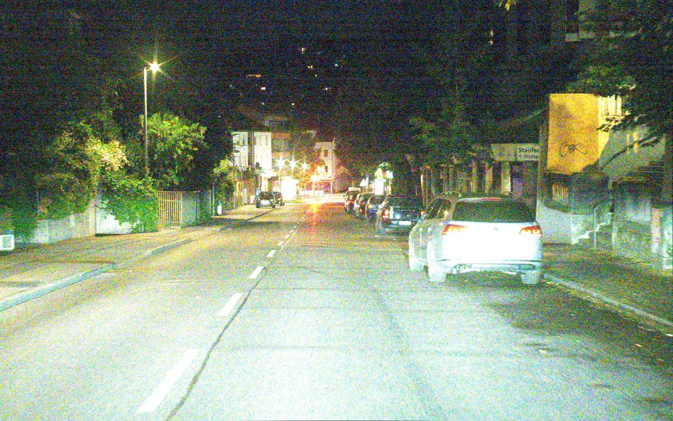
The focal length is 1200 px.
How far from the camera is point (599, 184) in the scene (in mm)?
28599

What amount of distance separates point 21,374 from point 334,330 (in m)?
3.79

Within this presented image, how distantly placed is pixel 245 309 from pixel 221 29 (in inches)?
1478

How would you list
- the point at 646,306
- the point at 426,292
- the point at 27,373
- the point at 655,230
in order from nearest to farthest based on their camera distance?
the point at 27,373, the point at 646,306, the point at 426,292, the point at 655,230

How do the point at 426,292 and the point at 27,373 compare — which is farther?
the point at 426,292

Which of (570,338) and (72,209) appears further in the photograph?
(72,209)

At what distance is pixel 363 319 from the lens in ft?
46.1

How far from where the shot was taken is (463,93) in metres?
48.1

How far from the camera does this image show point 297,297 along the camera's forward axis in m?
16.6

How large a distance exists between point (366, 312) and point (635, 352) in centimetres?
411

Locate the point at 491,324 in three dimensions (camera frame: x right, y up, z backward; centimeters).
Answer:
(178, -133, -1359)

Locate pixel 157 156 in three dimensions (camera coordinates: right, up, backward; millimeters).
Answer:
(-7241, 2013, -49187)

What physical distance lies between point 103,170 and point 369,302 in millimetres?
23561

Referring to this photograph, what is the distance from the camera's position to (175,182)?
48680 mm

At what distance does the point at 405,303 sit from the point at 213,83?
120 feet

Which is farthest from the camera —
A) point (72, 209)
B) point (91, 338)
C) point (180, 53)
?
point (180, 53)

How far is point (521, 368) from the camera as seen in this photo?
10.3 m

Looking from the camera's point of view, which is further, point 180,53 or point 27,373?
point 180,53

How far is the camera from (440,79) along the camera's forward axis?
5089 cm

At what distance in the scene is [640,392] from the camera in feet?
30.2

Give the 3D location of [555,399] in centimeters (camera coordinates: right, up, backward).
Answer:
(161, -140, -874)

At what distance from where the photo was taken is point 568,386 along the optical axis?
934 centimetres

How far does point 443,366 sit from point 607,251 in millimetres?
16382
